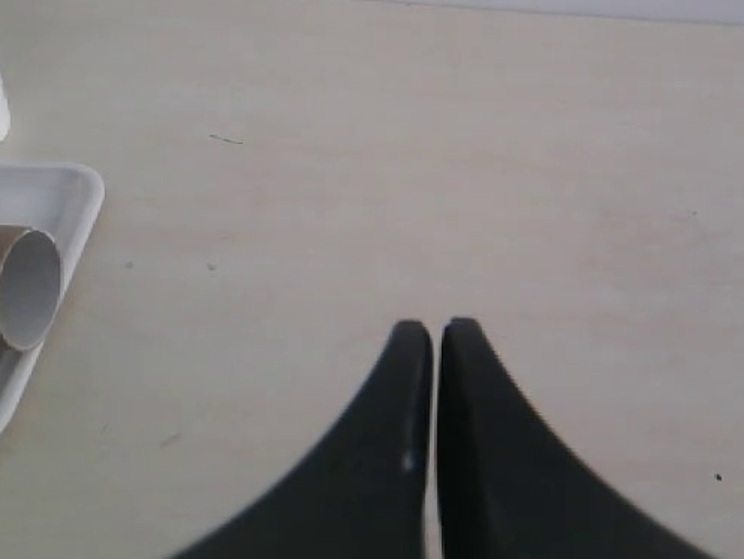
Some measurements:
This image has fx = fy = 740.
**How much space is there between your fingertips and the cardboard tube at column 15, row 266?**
Around 10.1 inches to the cardboard tube at column 15, row 266.

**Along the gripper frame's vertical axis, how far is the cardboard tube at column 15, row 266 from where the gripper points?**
Move the gripper 2.7 inches down.

